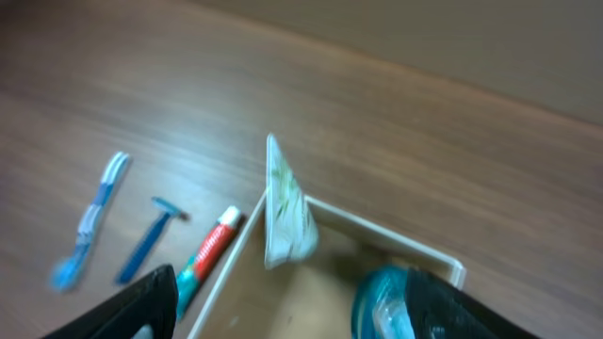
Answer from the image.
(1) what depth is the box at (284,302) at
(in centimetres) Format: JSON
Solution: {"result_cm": 35.3}
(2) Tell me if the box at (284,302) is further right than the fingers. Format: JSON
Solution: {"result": false}
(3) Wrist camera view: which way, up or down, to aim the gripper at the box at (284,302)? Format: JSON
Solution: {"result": "down"}
